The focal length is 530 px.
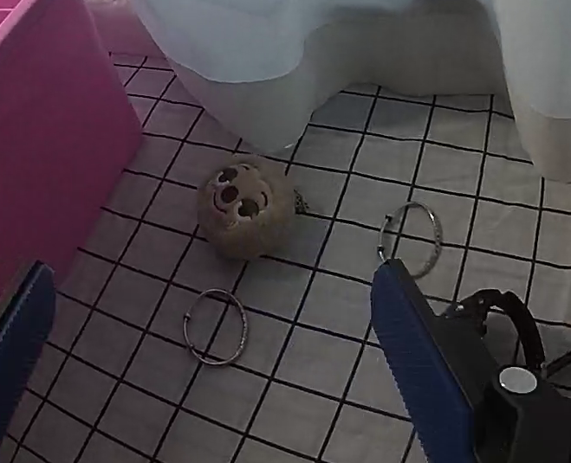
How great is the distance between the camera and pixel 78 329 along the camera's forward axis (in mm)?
363

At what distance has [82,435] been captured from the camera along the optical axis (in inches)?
12.66

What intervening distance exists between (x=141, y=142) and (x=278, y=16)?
0.587ft

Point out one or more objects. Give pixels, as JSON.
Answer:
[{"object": "larger bangle", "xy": [412, 239]}]

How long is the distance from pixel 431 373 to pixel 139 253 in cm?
32.7

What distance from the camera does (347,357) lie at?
32.1cm

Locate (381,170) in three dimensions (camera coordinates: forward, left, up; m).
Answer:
(0.379, -0.070, 0.043)

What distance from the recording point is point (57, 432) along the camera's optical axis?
32.4 centimetres

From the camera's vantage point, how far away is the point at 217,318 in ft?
1.148

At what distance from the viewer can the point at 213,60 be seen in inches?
13.65

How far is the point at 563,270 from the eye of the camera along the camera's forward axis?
1.035 ft

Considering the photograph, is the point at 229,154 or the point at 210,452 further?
the point at 229,154

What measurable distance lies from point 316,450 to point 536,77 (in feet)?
0.819

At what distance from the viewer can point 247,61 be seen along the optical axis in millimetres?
342

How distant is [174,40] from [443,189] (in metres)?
0.216

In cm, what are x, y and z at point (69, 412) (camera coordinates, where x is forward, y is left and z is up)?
(33.1, 14.3, -13.0)

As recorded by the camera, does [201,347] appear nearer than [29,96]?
No

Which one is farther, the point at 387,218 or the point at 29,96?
the point at 387,218
